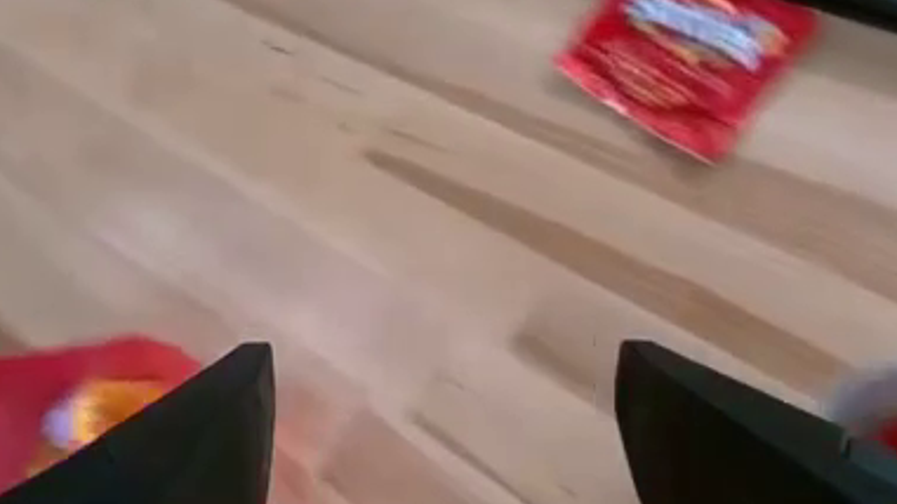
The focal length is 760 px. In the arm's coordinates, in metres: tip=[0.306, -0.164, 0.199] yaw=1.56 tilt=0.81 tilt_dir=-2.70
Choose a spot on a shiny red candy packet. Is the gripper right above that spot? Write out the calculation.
Shiny red candy packet: pixel (686, 43)
Where the gripper would land: (643, 463)
Offset right in the image ≈ 0.038 m
Offset up in the image ≈ 0.166 m
Image right, in the arm's axes = (cos(yaw), sin(yaw)) = (cos(1.56), sin(1.56)) = (0.011, 1.000)
Image up, in the arm's axes = (-sin(yaw), cos(yaw)) = (-1.000, 0.011)
Move = offset right · image right + offset up · image up = 0.038 · (0.011, 1.000) + 0.166 · (-1.000, 0.011) = (-0.166, 0.040) m
Target = tip + move = (0.306, -0.164) + (-0.166, 0.040) = (0.140, -0.124) m
Length of the move = √((-0.166)² + 0.040²) = 0.171 m
Lined up (within 0.02 m)? 0.171 ≥ 0.02, so no
